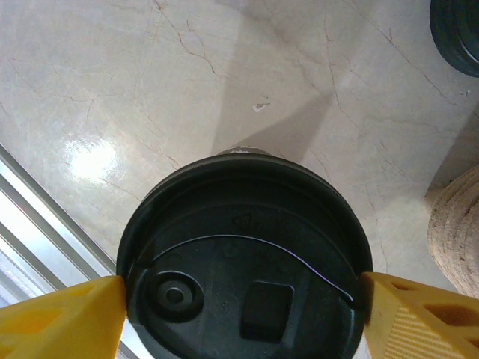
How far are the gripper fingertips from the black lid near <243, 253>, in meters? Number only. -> 0.018
